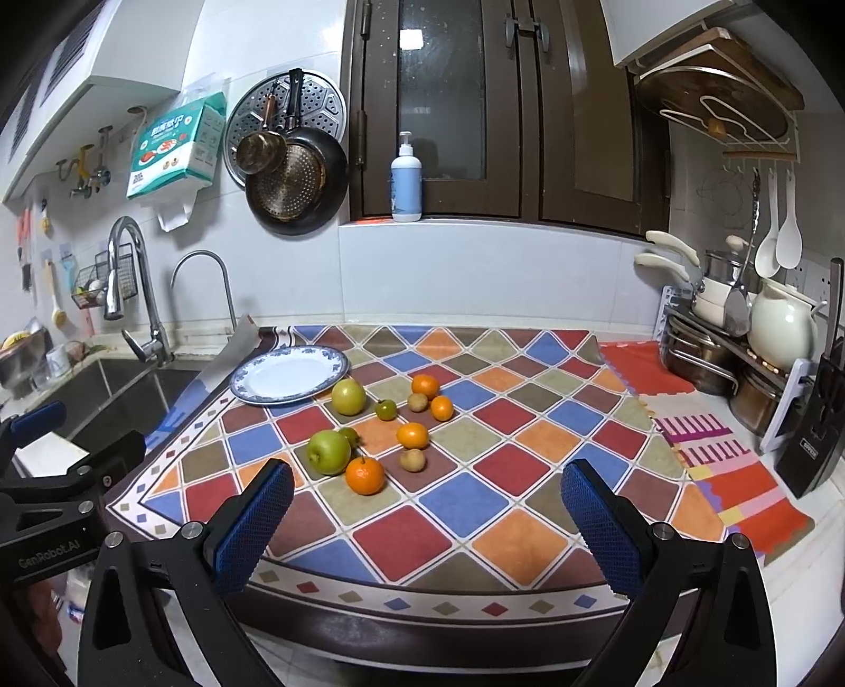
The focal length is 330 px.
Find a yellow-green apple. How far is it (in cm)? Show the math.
Pixel: (349, 397)
Edges: (339, 381), (356, 415)
Span in the image = sqrt((356 - 339)**2 + (415 - 381)**2) = 38 px
Real span ~ 5.2 cm
Depth = focal length * real span / span in the image = 330 * 5.2 / 38 = 45.2 cm
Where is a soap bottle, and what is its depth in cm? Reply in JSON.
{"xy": [407, 180], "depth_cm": 55.0}
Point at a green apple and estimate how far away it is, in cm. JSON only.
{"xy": [329, 452], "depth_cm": 32.4}
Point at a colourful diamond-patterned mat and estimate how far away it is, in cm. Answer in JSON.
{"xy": [502, 449], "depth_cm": 38.2}
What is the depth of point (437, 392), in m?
0.474
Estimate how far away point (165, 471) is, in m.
0.307
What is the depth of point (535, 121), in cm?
52.6
